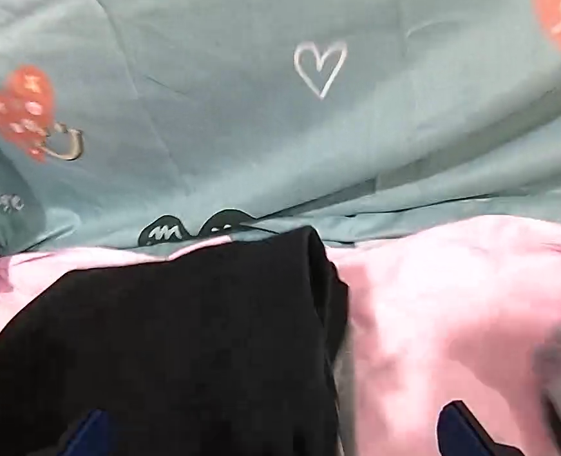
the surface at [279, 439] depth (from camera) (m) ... 0.148
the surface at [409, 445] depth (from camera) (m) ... 0.231
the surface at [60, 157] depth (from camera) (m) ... 0.430
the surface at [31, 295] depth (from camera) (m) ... 0.421
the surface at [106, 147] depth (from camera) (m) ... 0.408
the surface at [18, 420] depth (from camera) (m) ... 0.190
